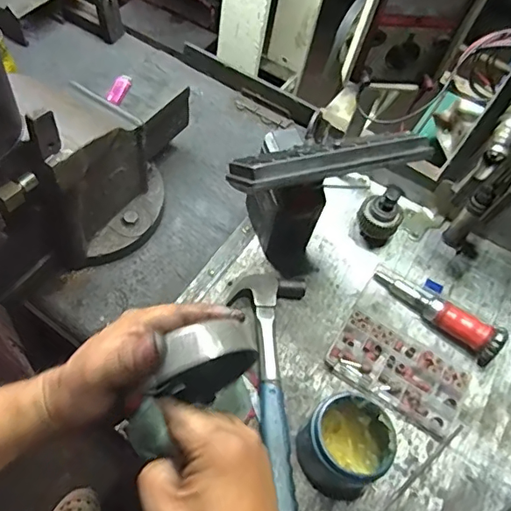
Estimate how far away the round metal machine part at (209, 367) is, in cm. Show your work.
Endpoints: (147, 392), (249, 327)
Real size ≈ 9.4 cm
Size in the image = √((249 − 147)² + (392 − 327)²) = 121 px
Focal length ≈ 490 px
Depth = focal length × real size / size in the image = 490 × 9.4 / 121 = 38.1 cm
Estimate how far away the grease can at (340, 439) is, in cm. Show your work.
Endpoints: (310, 483), (384, 409)
Real size ≈ 12.2 cm
Size in the image = √((384 − 310)² + (483 − 409)²) = 105 px
Depth = focal length × real size / size in the image = 490 × 12.2 / 105 = 56.9 cm
